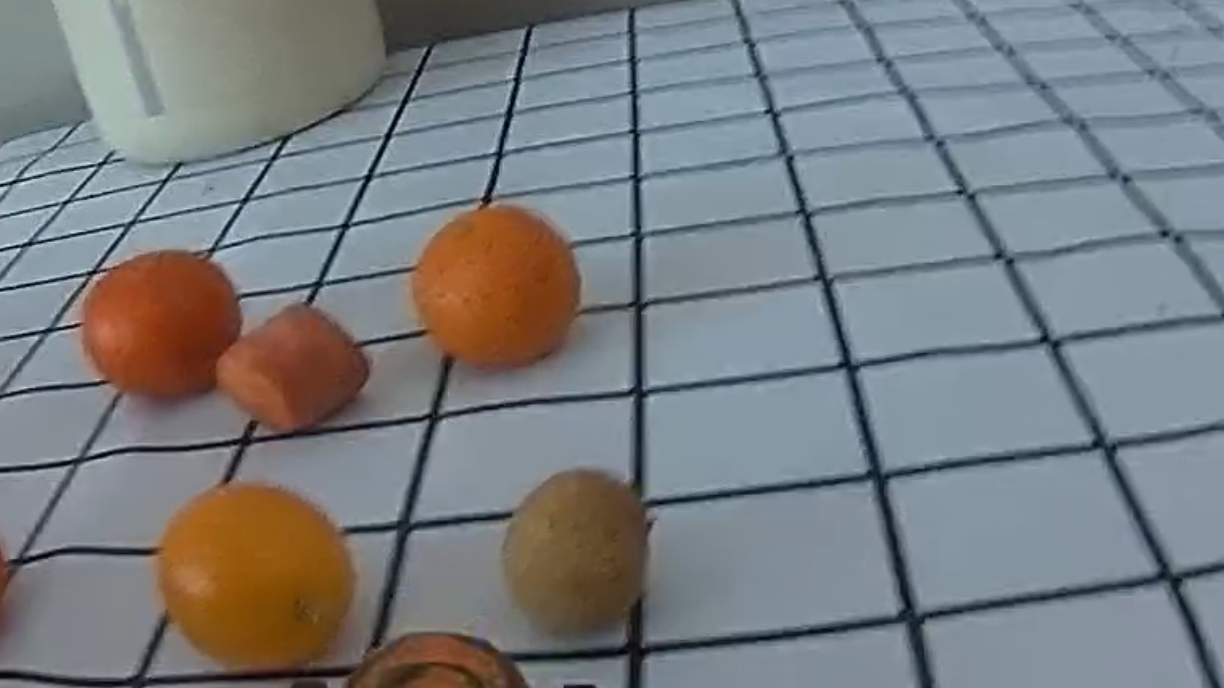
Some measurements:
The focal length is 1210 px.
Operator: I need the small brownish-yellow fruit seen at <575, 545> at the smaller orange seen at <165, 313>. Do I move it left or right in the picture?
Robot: Left.
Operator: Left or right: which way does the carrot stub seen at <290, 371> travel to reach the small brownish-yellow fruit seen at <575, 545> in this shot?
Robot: Right.
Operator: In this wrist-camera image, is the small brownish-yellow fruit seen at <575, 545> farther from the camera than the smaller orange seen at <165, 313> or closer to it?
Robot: Closer.
